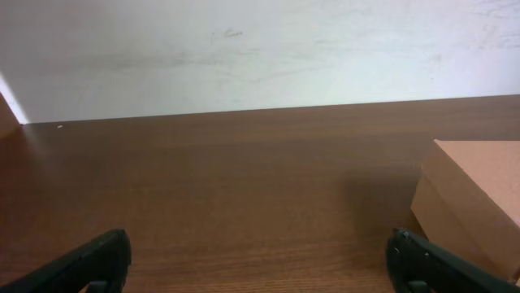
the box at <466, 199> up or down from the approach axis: Down
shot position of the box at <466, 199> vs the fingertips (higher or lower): Higher
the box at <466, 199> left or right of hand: Right
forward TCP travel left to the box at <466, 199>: 0.119 m
